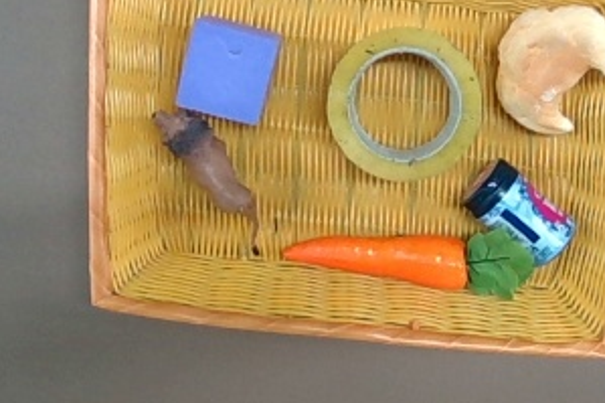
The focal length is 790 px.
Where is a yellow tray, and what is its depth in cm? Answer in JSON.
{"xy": [173, 256], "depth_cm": 61.2}
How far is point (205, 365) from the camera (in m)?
0.64
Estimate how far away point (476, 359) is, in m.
0.64
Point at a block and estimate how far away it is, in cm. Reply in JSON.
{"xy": [231, 57], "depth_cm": 54.5}
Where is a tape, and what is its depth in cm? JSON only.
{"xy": [423, 160], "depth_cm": 58.6}
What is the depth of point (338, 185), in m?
0.62
